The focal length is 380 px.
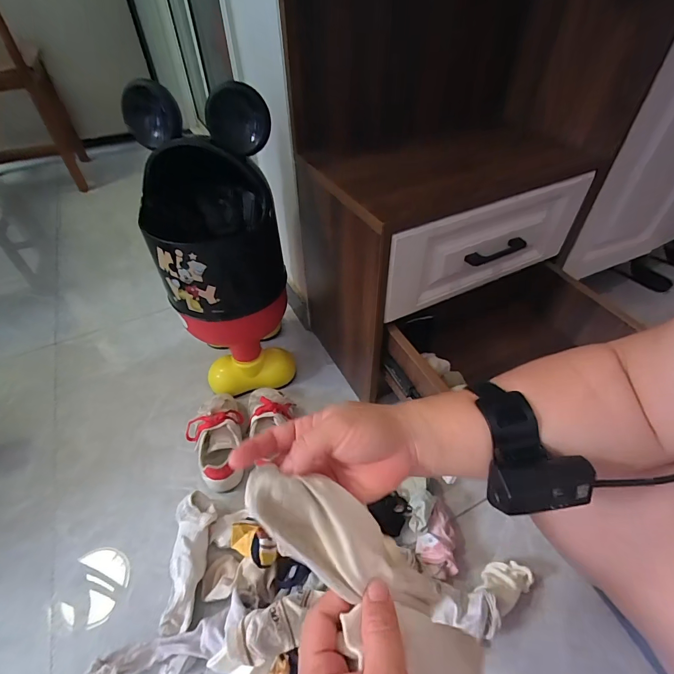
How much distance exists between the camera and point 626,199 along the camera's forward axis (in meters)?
0.76

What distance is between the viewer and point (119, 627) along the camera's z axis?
1.849 feet

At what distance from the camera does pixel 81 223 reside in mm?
1502

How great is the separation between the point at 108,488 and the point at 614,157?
1080 millimetres

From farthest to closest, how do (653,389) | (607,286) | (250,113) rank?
(607,286) → (250,113) → (653,389)

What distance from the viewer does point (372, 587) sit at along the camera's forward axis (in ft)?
0.82

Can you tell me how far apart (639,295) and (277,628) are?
4.278 feet

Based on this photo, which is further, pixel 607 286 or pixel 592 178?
pixel 607 286

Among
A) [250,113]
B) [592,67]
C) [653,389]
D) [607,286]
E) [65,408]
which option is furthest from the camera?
[607,286]

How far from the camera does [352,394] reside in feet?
2.89

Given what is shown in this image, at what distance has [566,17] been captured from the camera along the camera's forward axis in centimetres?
57.3

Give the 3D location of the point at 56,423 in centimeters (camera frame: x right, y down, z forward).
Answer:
(-60.9, 18.7, 81.9)

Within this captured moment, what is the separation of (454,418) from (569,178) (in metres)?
0.56

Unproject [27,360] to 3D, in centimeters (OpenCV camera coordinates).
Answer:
(-78.4, 5.9, 95.4)

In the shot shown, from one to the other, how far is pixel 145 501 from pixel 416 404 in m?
0.62

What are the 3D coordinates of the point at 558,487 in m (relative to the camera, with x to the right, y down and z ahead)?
(0.148, 0.101, 0.253)

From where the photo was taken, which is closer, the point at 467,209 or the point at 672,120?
the point at 467,209

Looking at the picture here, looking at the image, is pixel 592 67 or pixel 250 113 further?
pixel 592 67

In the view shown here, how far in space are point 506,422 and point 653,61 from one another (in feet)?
1.98

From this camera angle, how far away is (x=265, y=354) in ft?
2.77

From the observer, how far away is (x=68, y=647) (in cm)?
54.6

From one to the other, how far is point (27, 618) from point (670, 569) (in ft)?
2.69

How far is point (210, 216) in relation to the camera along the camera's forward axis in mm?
771
